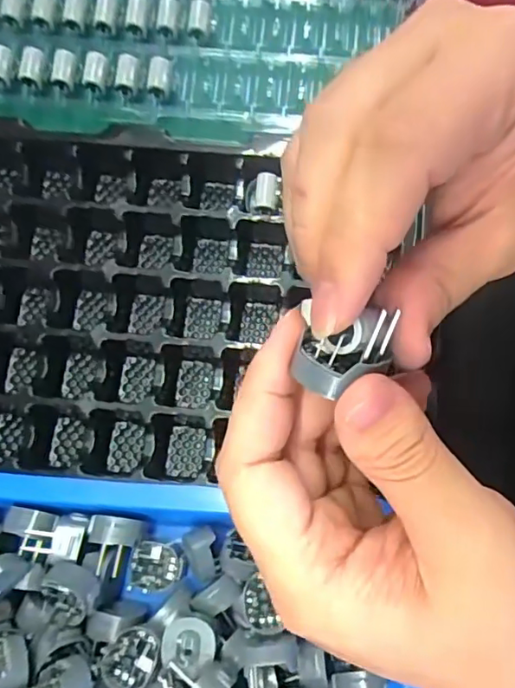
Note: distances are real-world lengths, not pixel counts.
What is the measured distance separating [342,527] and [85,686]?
0.588 ft

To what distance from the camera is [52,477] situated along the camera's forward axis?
291mm

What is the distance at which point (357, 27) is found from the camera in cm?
35.4

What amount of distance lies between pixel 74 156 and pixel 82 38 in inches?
3.55

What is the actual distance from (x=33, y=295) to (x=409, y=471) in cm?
27.6

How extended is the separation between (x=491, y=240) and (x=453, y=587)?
0.101 m

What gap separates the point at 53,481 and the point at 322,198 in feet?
0.714

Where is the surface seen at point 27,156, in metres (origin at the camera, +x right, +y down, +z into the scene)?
(-0.130, -0.107, 0.350)

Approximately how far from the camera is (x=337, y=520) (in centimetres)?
15.9

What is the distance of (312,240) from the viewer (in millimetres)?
150

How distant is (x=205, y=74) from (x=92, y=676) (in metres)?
0.341

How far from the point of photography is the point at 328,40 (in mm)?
355

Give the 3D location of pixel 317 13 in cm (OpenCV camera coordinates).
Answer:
(4.2, -20.6, 35.7)

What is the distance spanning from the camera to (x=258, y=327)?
0.329 meters

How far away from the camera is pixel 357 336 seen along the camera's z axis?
0.481ft

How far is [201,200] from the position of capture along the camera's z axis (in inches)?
14.15

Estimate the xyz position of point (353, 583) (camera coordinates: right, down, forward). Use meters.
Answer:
(0.027, 0.065, 0.142)

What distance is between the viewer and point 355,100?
0.472 feet
